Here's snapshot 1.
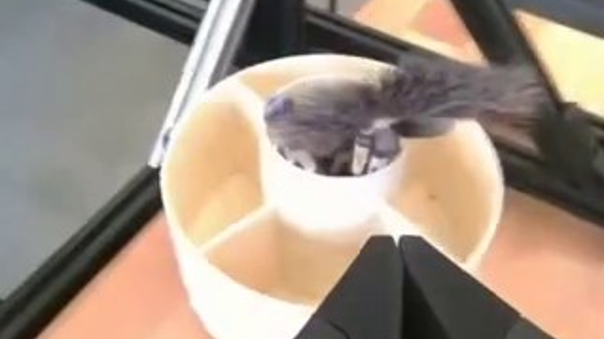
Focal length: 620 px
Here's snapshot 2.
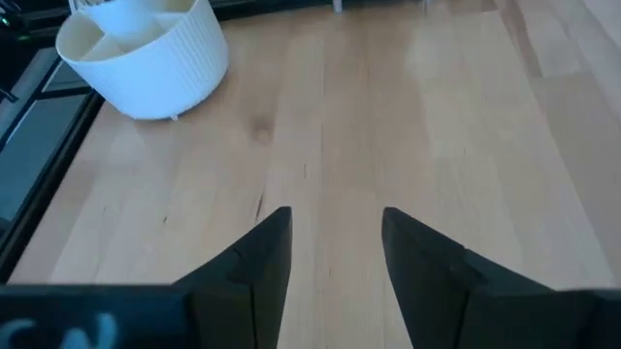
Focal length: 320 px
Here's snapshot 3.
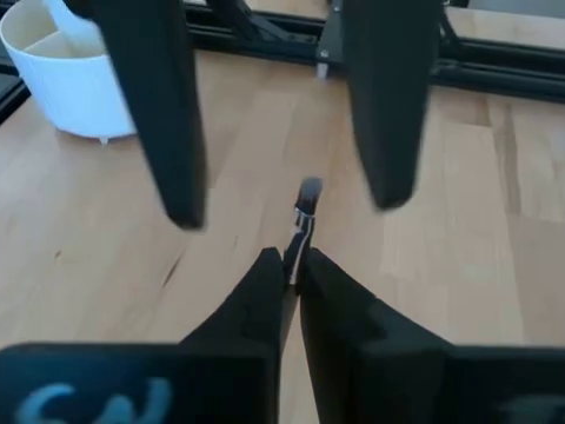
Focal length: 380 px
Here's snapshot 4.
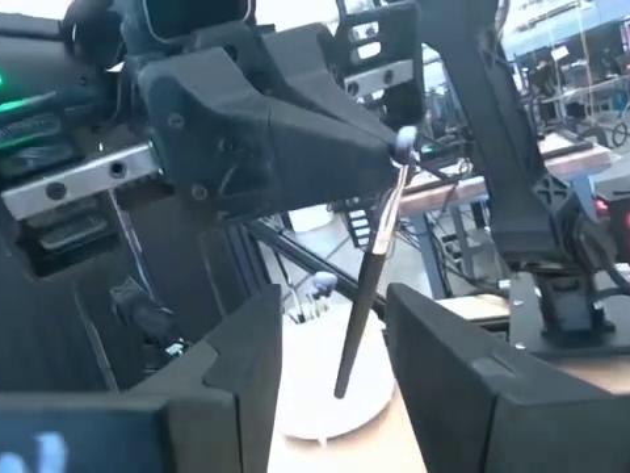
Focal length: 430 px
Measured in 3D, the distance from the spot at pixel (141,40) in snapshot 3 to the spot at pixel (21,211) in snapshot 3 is 30.0 centimeters.
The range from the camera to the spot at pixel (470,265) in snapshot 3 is 28.9 centimeters.
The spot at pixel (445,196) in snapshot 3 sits 33.1 centimeters from the camera.
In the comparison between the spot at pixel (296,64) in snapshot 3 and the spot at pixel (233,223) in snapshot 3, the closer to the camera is the spot at pixel (233,223) in snapshot 3.
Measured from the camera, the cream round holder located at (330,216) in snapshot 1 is 24.0 centimeters away.
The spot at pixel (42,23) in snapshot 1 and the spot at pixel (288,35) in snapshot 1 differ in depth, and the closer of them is the spot at pixel (288,35) in snapshot 1.
